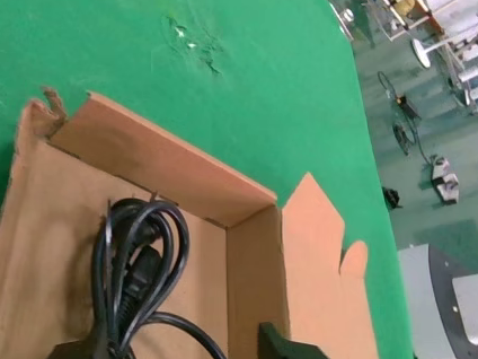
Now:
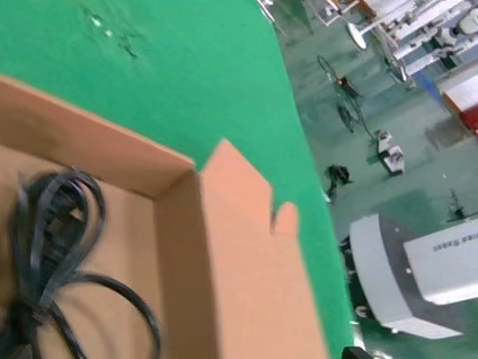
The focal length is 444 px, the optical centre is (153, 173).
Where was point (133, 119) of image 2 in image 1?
[211, 139]
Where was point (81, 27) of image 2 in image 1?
[166, 38]
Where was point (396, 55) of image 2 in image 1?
[461, 77]
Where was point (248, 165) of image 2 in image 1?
[326, 200]
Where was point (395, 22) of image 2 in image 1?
[464, 41]
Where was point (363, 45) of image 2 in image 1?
[427, 64]
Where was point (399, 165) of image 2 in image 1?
[453, 194]
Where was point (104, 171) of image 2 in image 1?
[182, 197]
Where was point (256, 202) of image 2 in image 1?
[329, 240]
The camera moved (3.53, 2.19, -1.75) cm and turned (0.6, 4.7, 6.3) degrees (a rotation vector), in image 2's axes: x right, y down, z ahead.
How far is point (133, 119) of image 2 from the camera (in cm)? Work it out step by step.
Same point in image 1: (211, 139)
Lens distortion: small
Corrected for the turn = (211, 139) rotated by (-0.6, -4.7, -6.3) degrees = (171, 140)
Parallax in x = 171 − 133 = 38 px
Pixels from centre = 171 − 153 = 18 px
Depth = (focal length × move right − pixels from centre × move ahead) / parallax = (444 × 3.53 − 18 × (-1.75)) / 38 = (1567.32 − (-31.5)) / 38 = 1598.82 / 38 = 42.1 cm
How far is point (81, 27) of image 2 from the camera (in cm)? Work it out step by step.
Same point in image 1: (166, 38)
Lens distortion: small
Corrected for the turn = (166, 38) rotated by (-0.6, -4.7, -6.3) degrees = (115, 44)
Parallax in x = 115 − 81 = 34 px
Pixels from centre = 115 − 153 = -38 px
Depth = (focal length × move right − pixels from centre × move ahead) / parallax = (444 × 3.53 − (-38) × (-1.75)) / 34 = (1567.32 − 66.5) / 34 = 1500.82 / 34 = 44.1 cm
